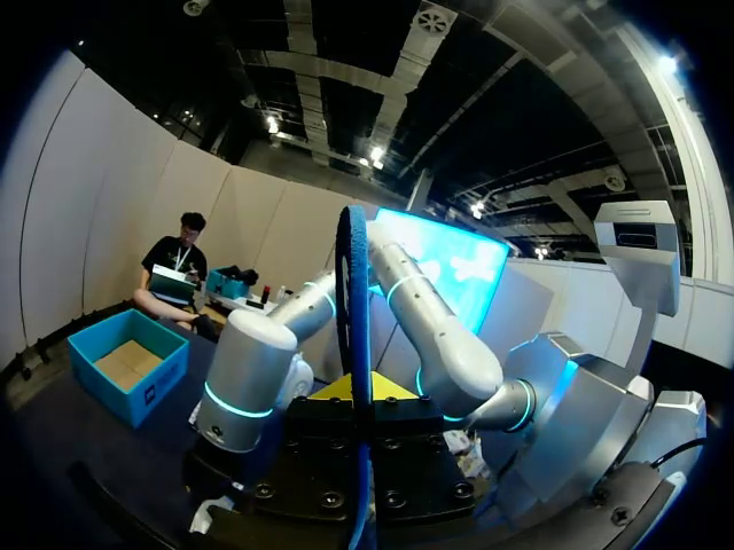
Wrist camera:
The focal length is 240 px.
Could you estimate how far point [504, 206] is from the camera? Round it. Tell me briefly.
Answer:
The camera depth at point [504, 206] is 5.3 m.
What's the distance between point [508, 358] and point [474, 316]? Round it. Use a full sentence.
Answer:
The direct distance between point [508, 358] and point [474, 316] works out to 1.0 m.
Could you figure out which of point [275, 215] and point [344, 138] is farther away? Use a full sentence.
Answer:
Ranking point [275, 215] and point [344, 138] by depth, the farther comes out as point [344, 138].
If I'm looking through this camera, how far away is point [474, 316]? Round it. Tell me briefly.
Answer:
The camera sees point [474, 316] at a depth of 1.5 m.
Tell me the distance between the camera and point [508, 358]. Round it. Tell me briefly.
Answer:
Point [508, 358] lies at roughly 0.5 m from the camera.
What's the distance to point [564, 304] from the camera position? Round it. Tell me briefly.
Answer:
The camera is separated from point [564, 304] by 2.0 m.
